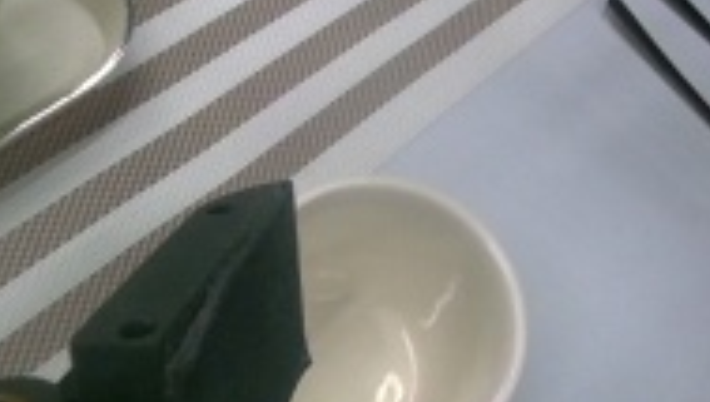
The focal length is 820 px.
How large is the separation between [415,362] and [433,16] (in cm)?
12.8

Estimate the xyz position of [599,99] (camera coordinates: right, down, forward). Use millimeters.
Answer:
(90, -37, 290)

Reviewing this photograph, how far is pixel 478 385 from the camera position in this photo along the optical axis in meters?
0.177

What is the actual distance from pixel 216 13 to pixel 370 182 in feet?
0.390

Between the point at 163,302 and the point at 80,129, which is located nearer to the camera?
the point at 163,302

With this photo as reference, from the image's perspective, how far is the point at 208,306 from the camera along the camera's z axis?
3.05 inches

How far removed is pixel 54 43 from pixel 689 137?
0.216 m

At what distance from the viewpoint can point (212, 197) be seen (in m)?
0.245

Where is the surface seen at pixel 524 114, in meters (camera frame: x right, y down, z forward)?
(0.060, -0.030, 0.281)

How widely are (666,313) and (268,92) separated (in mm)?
148

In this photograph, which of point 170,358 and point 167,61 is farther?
point 167,61

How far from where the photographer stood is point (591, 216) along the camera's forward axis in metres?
0.268

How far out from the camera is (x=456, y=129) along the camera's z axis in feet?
0.891

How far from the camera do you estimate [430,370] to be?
0.219 meters

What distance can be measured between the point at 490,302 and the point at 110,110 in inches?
5.15

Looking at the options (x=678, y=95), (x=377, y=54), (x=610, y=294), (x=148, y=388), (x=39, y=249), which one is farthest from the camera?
(x=678, y=95)

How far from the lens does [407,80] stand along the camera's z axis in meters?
0.276

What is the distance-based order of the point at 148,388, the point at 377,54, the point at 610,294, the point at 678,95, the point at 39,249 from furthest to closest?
the point at 678,95
the point at 377,54
the point at 610,294
the point at 39,249
the point at 148,388

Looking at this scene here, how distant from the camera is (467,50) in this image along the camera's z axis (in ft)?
0.942

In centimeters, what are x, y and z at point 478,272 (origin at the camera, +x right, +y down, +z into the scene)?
(2.9, 1.6, 18.3)

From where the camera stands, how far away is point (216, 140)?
253 millimetres

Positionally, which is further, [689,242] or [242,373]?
[689,242]

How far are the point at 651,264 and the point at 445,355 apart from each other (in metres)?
0.097
